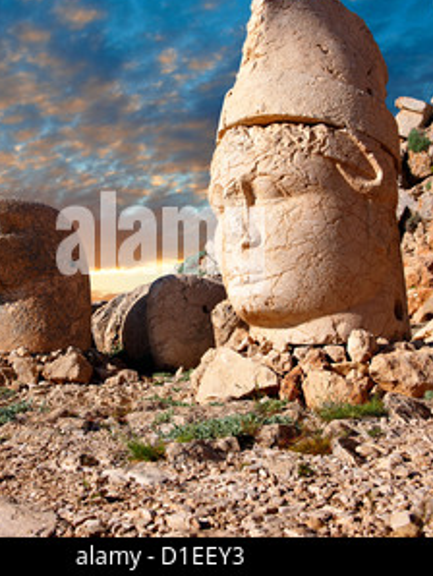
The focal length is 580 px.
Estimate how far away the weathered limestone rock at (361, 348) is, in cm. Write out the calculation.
Edges: (361, 329), (361, 364)
True span ≈ 29.1 cm
Span in the image = 364 - 329 = 35 px
Distance = focal length × true span / span in the image = 580 × 29.1 / 35 = 482.2 cm
